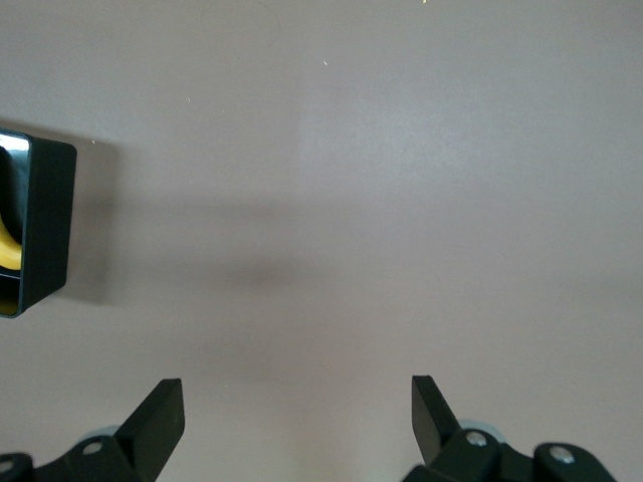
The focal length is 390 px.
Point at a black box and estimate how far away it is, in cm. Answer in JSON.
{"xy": [36, 166], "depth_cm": 48.0}
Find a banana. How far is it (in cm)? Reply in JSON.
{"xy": [10, 248], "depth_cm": 55.2}
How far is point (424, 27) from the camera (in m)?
0.522
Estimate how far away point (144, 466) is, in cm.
11.9
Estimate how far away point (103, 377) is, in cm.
63.3
